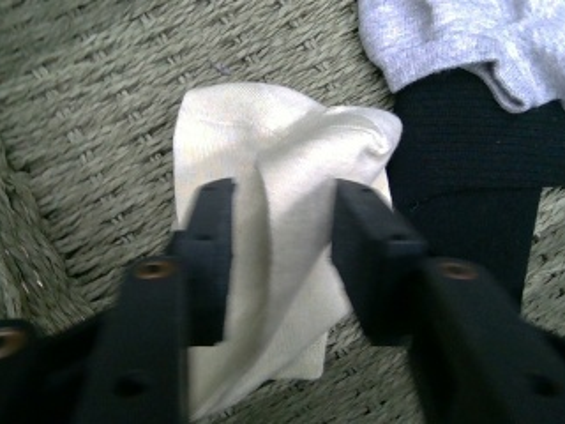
lens-to-black sock located at x=468, y=177 distance:
6.2 inches
shallower of the cream sock located at x=283, y=177 and the grey sock located at x=521, y=53:
The cream sock
farther from lens, pixel x=27, y=265 or pixel x=396, y=403:
Pixel x=396, y=403
